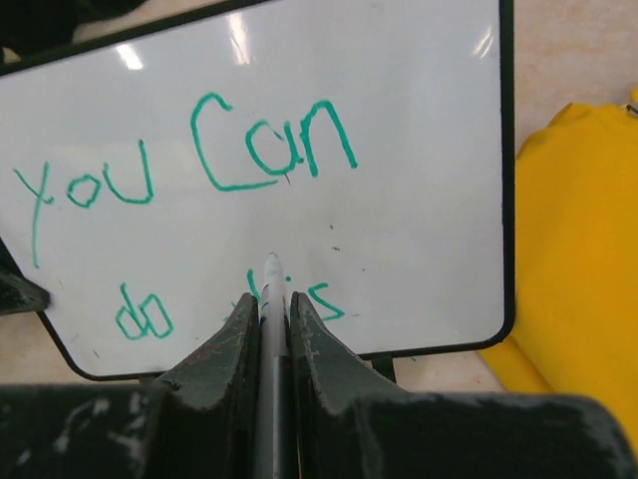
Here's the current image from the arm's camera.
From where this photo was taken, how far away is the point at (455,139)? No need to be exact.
21 cm

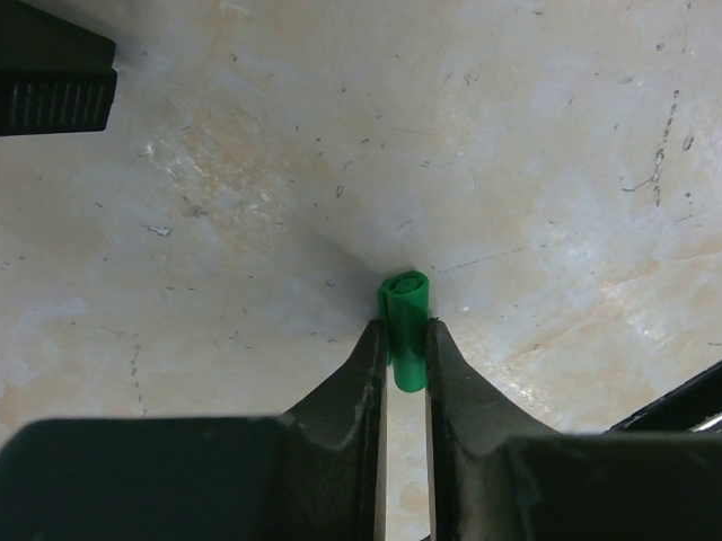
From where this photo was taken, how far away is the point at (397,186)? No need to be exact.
12 cm

